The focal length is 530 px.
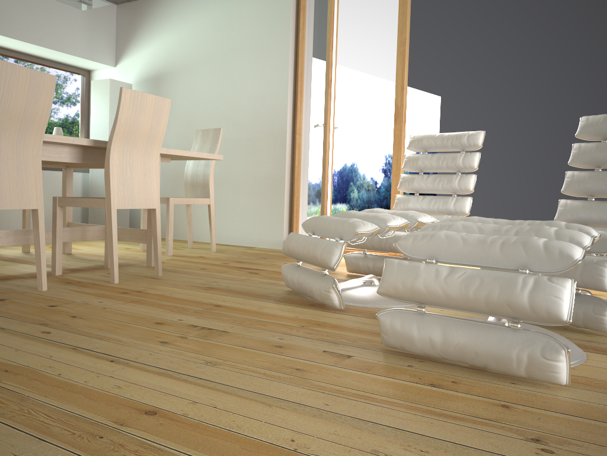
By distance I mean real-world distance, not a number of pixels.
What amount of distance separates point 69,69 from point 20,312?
4274 millimetres

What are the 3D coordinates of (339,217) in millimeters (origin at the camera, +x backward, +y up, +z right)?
(-2728, -25, 186)

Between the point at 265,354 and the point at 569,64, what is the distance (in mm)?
3179

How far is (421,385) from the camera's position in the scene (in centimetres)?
141

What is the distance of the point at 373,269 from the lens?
3159mm

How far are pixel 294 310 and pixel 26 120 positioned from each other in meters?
1.48

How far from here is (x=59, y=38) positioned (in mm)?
5062

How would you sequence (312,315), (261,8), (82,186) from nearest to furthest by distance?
1. (312,315)
2. (261,8)
3. (82,186)

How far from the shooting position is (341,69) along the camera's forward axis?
79.5 feet

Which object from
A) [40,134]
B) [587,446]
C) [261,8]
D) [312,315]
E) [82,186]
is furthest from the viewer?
[82,186]

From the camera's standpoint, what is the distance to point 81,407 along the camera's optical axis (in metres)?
1.20

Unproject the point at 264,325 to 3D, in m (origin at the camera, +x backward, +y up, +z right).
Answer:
(-1.99, -0.43, -0.15)

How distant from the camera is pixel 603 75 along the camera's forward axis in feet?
11.6

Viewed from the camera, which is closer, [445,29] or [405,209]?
[405,209]

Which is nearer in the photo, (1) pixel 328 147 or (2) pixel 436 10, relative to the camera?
(1) pixel 328 147

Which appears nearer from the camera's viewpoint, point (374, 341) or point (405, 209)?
point (374, 341)

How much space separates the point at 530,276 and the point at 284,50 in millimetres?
3629

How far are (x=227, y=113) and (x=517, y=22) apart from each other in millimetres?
2562

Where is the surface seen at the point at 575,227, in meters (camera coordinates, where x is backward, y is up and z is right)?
(-1.76, -0.05, 0.91)

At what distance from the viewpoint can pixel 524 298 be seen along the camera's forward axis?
1415mm

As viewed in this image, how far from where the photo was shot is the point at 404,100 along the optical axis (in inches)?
166

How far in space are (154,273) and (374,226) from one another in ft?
4.84

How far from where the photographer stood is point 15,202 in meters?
2.36
